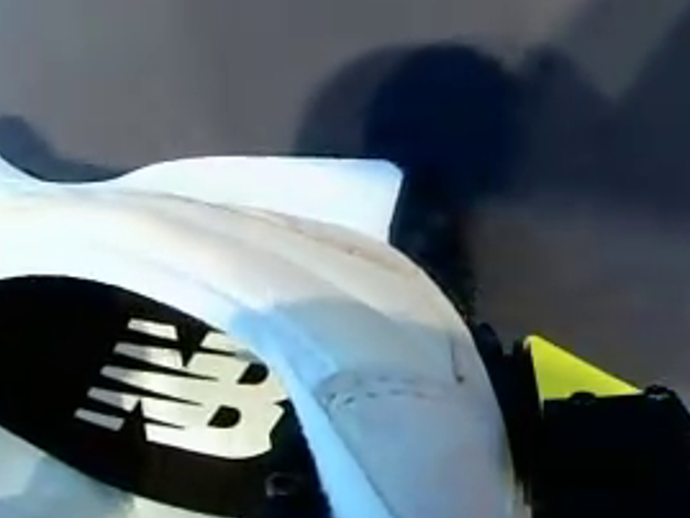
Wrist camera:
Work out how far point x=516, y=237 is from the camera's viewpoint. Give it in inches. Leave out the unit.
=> 5.8
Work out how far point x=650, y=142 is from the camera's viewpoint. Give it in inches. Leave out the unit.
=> 5.2
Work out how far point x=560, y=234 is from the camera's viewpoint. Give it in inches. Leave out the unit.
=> 5.6
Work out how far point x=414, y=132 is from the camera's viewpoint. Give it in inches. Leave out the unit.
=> 5.8
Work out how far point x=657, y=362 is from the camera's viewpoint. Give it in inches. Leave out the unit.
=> 5.6
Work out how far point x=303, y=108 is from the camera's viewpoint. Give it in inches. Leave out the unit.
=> 6.1
